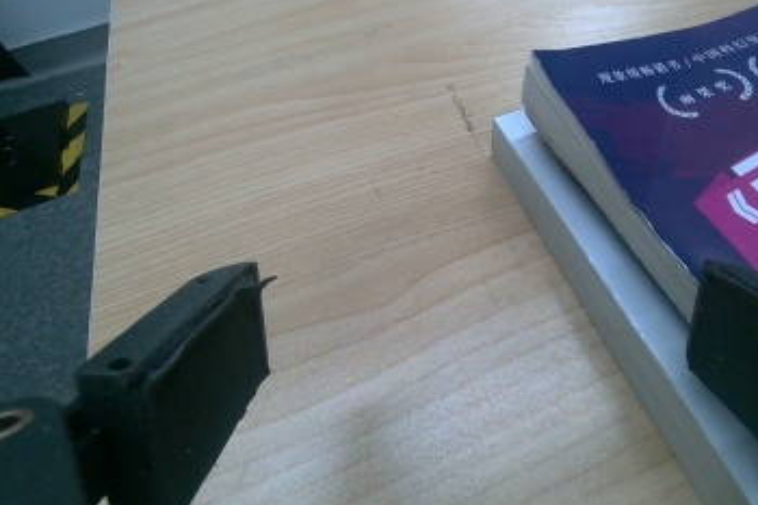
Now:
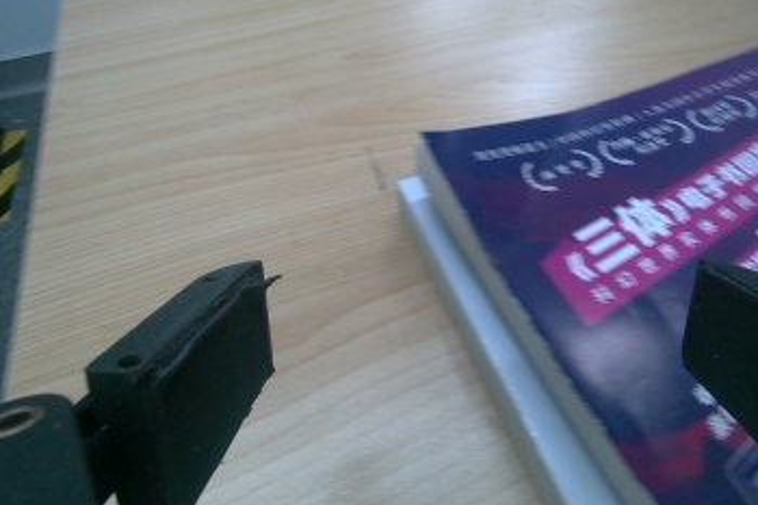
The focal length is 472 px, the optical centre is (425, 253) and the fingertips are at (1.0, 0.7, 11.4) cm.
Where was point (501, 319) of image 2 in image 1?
[640, 271]
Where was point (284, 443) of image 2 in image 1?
[382, 412]
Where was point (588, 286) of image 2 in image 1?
out of view
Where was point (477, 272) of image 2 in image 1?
[608, 215]
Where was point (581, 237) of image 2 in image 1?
[740, 171]
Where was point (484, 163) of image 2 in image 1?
[608, 86]
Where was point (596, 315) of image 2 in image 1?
out of view
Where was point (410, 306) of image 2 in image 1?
[514, 260]
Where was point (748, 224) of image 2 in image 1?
out of view
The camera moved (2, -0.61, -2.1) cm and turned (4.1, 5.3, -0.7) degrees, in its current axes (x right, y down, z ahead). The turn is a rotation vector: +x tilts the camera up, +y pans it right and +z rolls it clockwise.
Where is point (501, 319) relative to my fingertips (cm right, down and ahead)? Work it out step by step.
In image 1: (640, 271)
Lens distortion: small
Corrected for the turn = (640, 271) rotated by (-4.1, -5.3, 0.7) degrees = (590, 306)
Shift in x = 590 - 501 = 89 px
Pixels from centre = 590 - 425 = 165 px
Depth = (focal length * move right - pixels from centre * move ahead) / shift = (472 * 2 - 165 * (-2.1)) / 89 = (944 - (-346.5)) / 89 = 1290.5 / 89 = 14.5 cm
Right of the camera = (x - centre x) * depth / focal length = (501 - 425) * 14.5 / 472 = 2.3 cm
Down from the camera = (y - centre y) * depth / focal length = (319 - 253) * 14.5 / 472 = 2.0 cm
From the fingertips = (right, down, depth) - fingertips = (2.3, 2.0, 14.5) - (1.0, 0.7, 11.4) = (1.3, 1.3, 3.1) cm
Is that point where the fingertips would close? no
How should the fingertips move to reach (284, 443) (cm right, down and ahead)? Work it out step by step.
In image 1: (382, 412)
Lens distortion: small
Corrected for the turn = (382, 412) rotated by (-4.1, -5.3, 0.7) degrees = (333, 452)
Shift in x = 333 - 284 = 49 px
Pixels from centre = 333 - 425 = -92 px
Depth = (focal length * move right - pixels from centre * move ahead) / shift = (472 * 2 - (-92) * (-2.1)) / 49 = (944 - 193.2) / 49 = 750.8 / 49 = 15.3 cm
Right of the camera = (x - centre x) * depth / focal length = (284 - 425) * 15.3 / 472 = -4.6 cm
Down from the camera = (y - centre y) * depth / focal length = (443 - 253) * 15.3 / 472 = 6.2 cm
From the fingertips = (right, down, depth) - fingertips = (-4.6, 6.2, 15.3) - (1.0, 0.7, 11.4) = (-5.6, 5.5, 3.9) cm
Is that point where the fingertips would close? no
